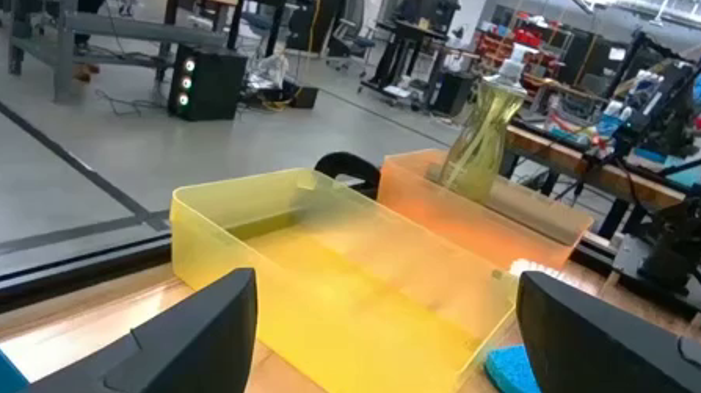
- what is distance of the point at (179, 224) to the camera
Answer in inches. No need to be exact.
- 15 inches
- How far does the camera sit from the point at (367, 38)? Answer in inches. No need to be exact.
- 190 inches
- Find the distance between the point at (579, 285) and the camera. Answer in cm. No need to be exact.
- 64 centimetres
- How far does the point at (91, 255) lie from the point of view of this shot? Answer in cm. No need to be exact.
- 38 centimetres
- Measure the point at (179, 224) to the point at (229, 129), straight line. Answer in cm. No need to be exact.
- 326 centimetres
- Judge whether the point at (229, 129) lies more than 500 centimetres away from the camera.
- No
